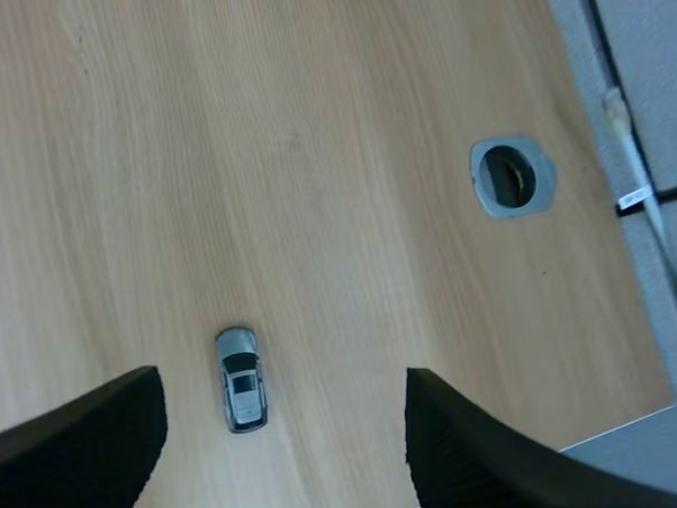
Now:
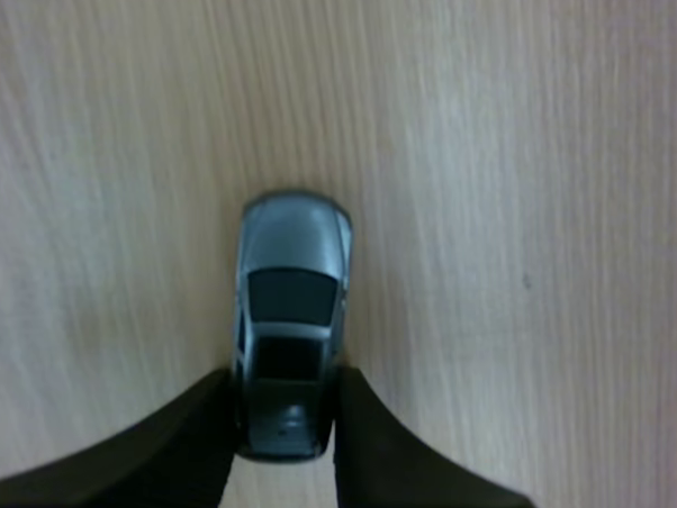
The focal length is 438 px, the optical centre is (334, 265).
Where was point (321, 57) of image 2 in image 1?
[226, 284]
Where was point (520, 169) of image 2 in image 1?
[299, 311]
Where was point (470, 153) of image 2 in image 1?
[280, 308]
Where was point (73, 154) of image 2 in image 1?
[144, 323]
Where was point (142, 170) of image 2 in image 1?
[167, 326]
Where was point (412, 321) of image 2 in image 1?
[269, 371]
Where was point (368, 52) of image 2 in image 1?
[241, 281]
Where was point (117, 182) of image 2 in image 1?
[159, 331]
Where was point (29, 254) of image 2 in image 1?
[126, 360]
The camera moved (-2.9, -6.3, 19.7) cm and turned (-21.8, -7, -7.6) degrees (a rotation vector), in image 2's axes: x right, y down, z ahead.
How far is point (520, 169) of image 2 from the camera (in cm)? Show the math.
In image 1: (299, 311)
Lens distortion: small
Corrected for the turn = (299, 311) rotated by (21.8, 7, 7.6) degrees = (358, 140)
Disparity in x = 358 - 520 = -162 px
Pixels from centre = 358 - 334 = 24 px
Depth = (focal length * move right - pixels from centre * move ahead) / disparity = (438 * (-2.9) - 24 * 19.7) / (-162) = (-1270.2 - 472.8) / (-162) = -1743 / (-162) = 10.8 cm
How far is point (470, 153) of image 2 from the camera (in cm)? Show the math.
In image 1: (280, 308)
Lens distortion: small
Corrected for the turn = (280, 308) rotated by (21.8, 7, 7.6) degrees = (339, 134)
Disparity in x = 339 - 470 = -131 px
Pixels from centre = 339 - 334 = 5 px
Depth = (focal length * move right - pixels from centre * move ahead) / disparity = (438 * (-2.9) - 5 * 19.7) / (-131) = (-1270.2 - 98.5) / (-131) = -1368.7 / (-131) = 10.4 cm
